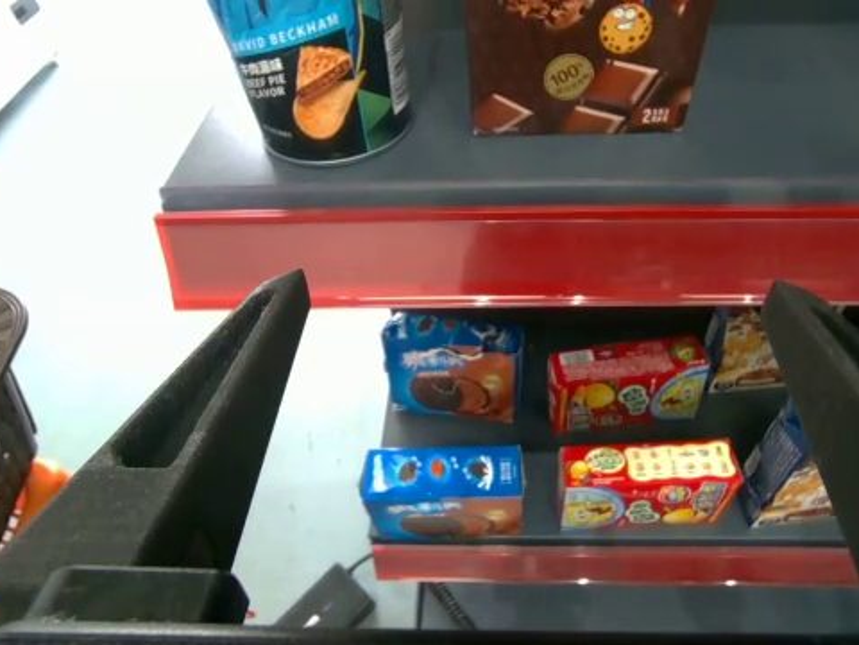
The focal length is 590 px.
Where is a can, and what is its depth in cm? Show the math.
Pixel: (315, 47)
Opposite edges: (244, 82), (407, 82)
Span in pixels = 407 - 244 = 163 px
True span: about 6.2 cm
Depth = focal length * true span / span in pixels = 590 * 6.2 / 163 = 22.4 cm
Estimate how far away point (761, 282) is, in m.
0.23
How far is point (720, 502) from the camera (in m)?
0.51
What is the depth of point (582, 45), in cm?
21.8
